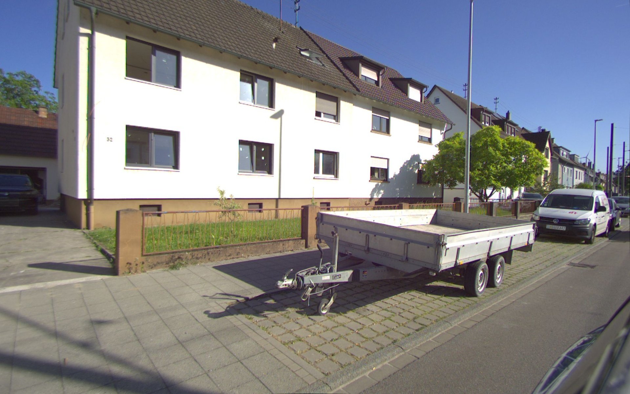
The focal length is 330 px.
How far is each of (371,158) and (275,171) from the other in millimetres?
6699

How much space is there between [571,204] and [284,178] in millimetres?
11275

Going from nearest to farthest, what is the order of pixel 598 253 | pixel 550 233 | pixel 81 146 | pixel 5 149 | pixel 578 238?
pixel 598 253 → pixel 81 146 → pixel 578 238 → pixel 550 233 → pixel 5 149

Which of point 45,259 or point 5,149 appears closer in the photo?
point 45,259

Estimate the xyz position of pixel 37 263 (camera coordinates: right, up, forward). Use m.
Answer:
(-4.68, -1.15, 5.58)

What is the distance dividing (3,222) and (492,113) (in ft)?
139

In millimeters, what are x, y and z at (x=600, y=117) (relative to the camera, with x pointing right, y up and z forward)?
(28306, 7125, 31799)

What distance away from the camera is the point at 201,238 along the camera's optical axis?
754cm

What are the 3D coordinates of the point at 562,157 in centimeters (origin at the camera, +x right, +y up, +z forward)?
(3766, 520, 4871)

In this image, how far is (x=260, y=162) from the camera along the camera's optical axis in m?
16.5

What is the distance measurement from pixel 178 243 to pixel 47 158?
1766cm

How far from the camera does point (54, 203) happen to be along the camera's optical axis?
18.8 meters

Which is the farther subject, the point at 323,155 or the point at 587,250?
the point at 323,155

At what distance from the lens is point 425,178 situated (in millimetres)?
21451

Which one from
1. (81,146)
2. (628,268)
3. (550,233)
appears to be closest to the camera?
(628,268)

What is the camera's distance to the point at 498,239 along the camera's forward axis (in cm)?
489

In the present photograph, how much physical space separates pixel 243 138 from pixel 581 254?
37.2ft

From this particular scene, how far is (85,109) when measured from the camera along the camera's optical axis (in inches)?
375

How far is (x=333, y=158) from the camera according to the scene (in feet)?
55.7

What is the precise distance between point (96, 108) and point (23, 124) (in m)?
14.6

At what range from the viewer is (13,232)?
866 centimetres

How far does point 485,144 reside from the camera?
18.0 metres

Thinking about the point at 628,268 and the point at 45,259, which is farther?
the point at 628,268
